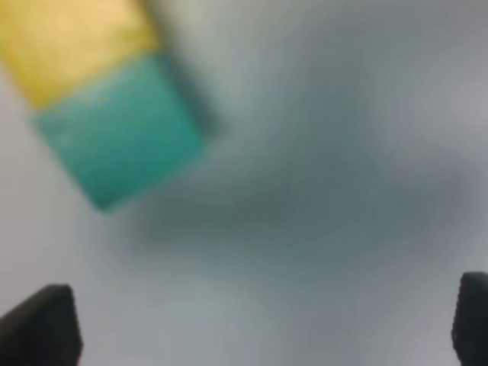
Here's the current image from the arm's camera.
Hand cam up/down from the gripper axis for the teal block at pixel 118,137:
Up
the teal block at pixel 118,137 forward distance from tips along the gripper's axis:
5 centimeters
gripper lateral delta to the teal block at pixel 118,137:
4 centimeters left
